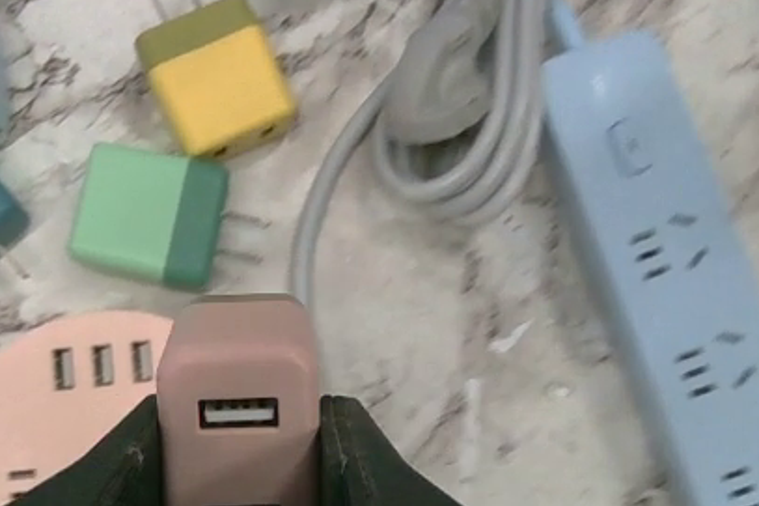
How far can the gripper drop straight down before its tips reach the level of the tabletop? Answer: 133 millimetres
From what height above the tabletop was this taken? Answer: 283 millimetres
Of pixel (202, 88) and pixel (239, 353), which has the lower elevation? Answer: pixel (202, 88)
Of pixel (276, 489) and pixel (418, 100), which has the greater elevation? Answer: pixel (276, 489)
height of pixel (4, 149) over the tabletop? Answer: 0 millimetres
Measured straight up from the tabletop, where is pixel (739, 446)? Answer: 30 millimetres
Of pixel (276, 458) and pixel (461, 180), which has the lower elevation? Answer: pixel (461, 180)
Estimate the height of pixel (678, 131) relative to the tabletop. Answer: 33 millimetres
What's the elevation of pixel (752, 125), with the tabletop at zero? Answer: 0 millimetres
